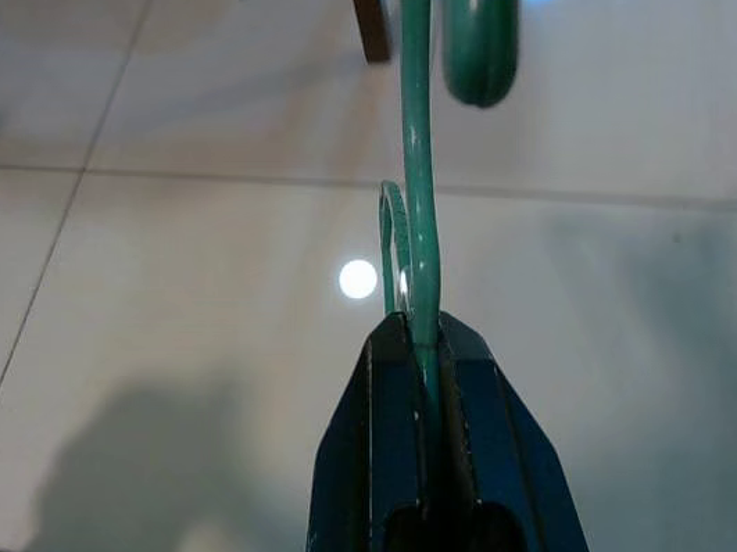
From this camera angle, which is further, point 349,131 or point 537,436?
point 349,131

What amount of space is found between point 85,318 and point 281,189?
13.75 inches

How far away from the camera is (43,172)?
940mm

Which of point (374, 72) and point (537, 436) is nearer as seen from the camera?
point (537, 436)

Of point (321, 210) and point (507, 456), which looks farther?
point (321, 210)

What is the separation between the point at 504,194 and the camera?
0.829 m

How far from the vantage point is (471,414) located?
7.5 centimetres

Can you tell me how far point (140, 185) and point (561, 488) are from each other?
3.067 ft

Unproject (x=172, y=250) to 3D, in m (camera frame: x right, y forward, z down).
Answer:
(-0.298, 0.858, -0.039)

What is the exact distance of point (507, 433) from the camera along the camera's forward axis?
0.242 feet

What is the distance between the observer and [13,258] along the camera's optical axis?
88.5cm

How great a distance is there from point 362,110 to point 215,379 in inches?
18.59

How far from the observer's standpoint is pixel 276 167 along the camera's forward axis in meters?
0.879

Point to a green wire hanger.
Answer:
(418, 140)

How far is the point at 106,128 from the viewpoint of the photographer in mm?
933

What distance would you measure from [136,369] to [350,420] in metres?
0.812

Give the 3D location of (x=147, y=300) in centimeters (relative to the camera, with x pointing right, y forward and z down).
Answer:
(-32.8, 83.9, 3.7)

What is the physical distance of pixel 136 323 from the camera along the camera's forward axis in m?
0.831
